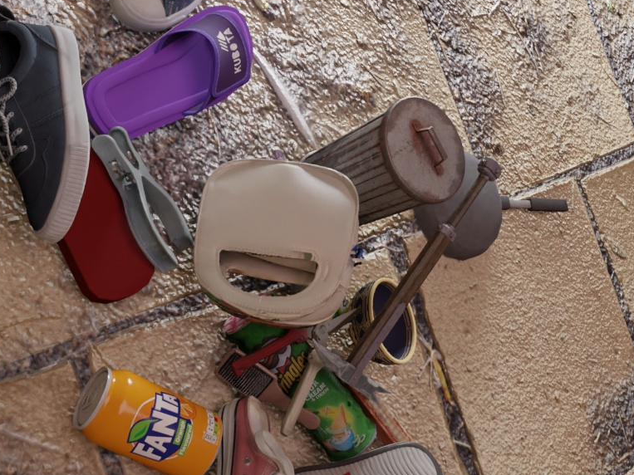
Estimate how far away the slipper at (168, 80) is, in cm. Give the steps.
Edge pixels: (93, 127), (250, 32)
Actual size parallel to the image plane ≈ 21.7 cm
Size in the image = √((250 − 93)² + (127 − 32)²) = 184 px
Focal length ≈ 760 px
Depth = focal length × actual size ÷ size in the image = 760 × 21.7 ÷ 184 = 89.6 cm
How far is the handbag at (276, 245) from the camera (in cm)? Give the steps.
Edge pixels: (275, 160), (276, 326)
Actual size parallel to the image plane ≈ 19.0 cm
Size in the image = √((276 − 275)² + (326 − 160)²) = 166 px
Depth = focal length × actual size ÷ size in the image = 760 × 19.0 ÷ 166 = 87.0 cm
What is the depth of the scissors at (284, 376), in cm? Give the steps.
Edge pixels: (224, 322), (309, 423)
Actual size parallel to the image plane ≈ 15.0 cm
Size in the image = √((309 − 224)² + (423 − 322)²) = 132 px
Depth = focal length × actual size ÷ size in the image = 760 × 15.0 ÷ 132 = 86.4 cm
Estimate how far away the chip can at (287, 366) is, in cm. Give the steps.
Edge pixels: (231, 316), (363, 451)
Actual size parallel to the image plane ≈ 22.7 cm
Size in the image = √((363 − 231)² + (451 − 316)²) = 189 px
Depth = focal length × actual size ÷ size in the image = 760 × 22.7 ÷ 189 = 91.3 cm
